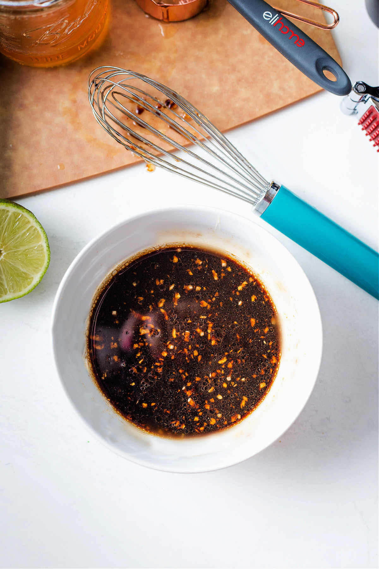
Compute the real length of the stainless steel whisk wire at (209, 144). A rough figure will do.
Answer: about 12 cm
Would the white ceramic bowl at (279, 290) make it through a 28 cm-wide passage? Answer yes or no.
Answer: yes
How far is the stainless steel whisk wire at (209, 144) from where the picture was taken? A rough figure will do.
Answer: about 33 cm
